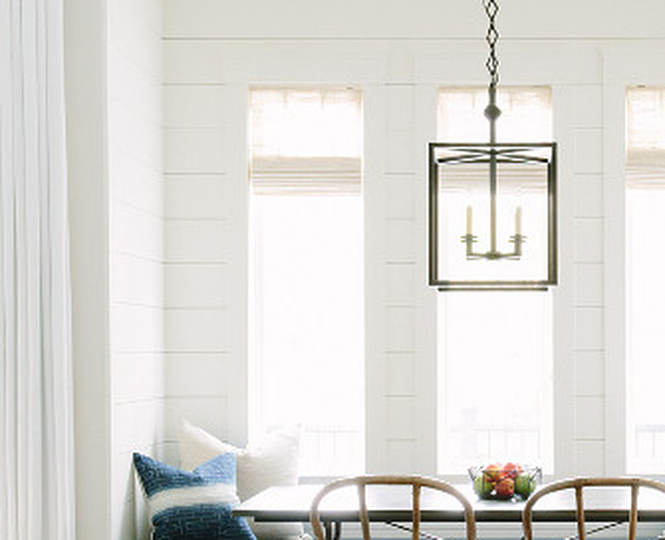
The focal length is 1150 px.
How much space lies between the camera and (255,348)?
523 centimetres

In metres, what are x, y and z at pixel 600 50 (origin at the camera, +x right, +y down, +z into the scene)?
(1.19, -0.98, 5.11)

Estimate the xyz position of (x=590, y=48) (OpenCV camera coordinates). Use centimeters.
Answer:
(115, -99, 511)

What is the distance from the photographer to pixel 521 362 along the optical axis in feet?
16.8

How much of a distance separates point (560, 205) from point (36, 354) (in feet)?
7.49

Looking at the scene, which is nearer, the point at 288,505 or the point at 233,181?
the point at 288,505

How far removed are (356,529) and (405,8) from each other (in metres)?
2.33

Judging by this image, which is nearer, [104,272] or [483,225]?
[483,225]

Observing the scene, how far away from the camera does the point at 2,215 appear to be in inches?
172

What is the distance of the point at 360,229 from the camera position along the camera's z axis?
17.2ft

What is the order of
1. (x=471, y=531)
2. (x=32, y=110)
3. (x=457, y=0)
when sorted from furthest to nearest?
(x=457, y=0) > (x=32, y=110) > (x=471, y=531)

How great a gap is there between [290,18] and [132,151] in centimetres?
100

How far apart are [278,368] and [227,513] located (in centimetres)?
86

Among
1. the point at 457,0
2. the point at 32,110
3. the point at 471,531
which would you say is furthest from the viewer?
the point at 457,0

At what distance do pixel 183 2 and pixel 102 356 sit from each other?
176cm

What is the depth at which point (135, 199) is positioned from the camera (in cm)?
484

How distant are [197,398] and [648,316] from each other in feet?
6.73

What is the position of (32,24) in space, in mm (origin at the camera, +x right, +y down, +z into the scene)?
(-1084, -887, 4434)

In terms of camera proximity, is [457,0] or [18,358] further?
[457,0]

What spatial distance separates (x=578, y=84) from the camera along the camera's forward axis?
5107 millimetres

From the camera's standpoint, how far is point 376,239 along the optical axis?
16.9ft

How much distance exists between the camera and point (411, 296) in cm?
511

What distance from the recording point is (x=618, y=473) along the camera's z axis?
490 cm
